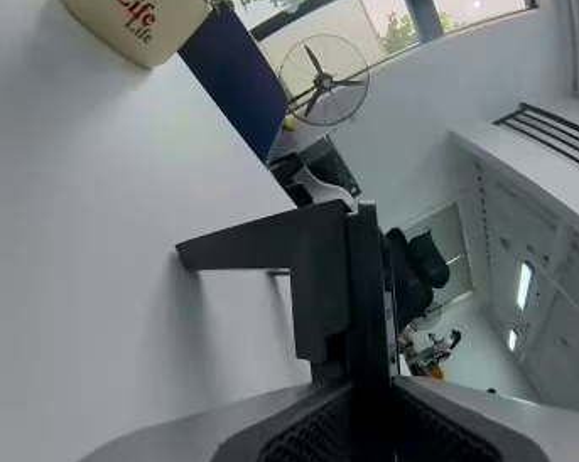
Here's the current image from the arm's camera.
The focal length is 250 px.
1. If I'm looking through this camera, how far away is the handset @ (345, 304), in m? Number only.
0.10
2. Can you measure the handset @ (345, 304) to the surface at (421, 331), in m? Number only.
5.87
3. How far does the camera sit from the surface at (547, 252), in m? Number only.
2.03
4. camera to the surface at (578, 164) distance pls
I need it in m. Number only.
1.54
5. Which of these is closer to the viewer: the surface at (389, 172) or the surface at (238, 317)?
surface at (238, 317)
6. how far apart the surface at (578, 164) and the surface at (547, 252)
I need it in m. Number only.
1.15
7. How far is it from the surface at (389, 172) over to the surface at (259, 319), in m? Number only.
3.50
